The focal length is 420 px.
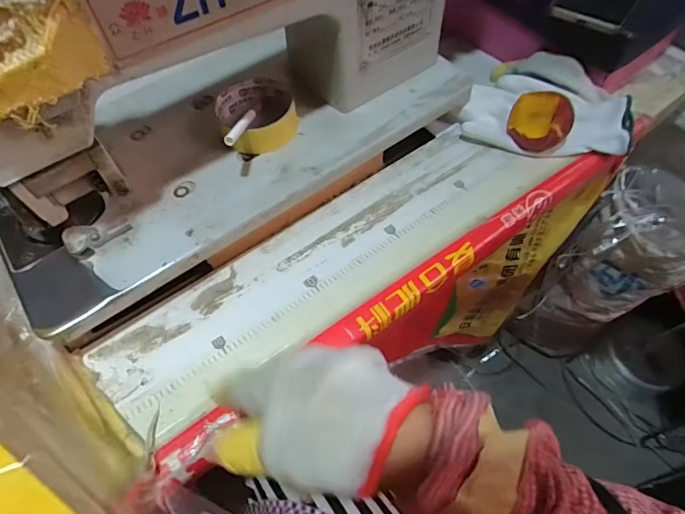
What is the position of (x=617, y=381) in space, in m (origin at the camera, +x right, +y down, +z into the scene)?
(0.681, 0.308, 1.049)

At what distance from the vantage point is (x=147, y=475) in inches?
12.11

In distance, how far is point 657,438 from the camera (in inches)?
39.51

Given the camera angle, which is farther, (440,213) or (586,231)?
(586,231)

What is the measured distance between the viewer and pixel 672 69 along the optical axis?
576 mm

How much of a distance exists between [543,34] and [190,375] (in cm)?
55.3

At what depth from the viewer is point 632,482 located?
1.046 m

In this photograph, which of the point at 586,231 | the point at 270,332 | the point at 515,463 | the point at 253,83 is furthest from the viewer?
the point at 586,231

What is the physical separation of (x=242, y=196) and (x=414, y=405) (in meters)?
0.262

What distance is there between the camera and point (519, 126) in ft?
1.563

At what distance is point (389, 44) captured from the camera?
430 mm

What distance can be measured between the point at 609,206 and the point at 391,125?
443 mm

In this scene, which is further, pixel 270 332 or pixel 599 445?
pixel 599 445

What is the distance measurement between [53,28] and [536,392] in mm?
1312

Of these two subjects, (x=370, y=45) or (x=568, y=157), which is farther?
(x=568, y=157)

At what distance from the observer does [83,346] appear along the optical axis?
1.253ft

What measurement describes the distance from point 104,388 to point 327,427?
0.246 meters

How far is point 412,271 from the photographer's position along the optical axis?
1.349ft

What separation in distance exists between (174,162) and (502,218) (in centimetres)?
34.0

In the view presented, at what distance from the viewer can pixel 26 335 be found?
347 mm

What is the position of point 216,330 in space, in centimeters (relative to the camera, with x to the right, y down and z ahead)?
(-11.4, 6.7, 38.4)

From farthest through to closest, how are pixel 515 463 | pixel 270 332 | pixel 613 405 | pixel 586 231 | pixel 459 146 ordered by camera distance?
pixel 613 405, pixel 586 231, pixel 459 146, pixel 270 332, pixel 515 463

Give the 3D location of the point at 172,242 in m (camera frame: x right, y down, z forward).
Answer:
(-0.149, -0.012, 0.371)
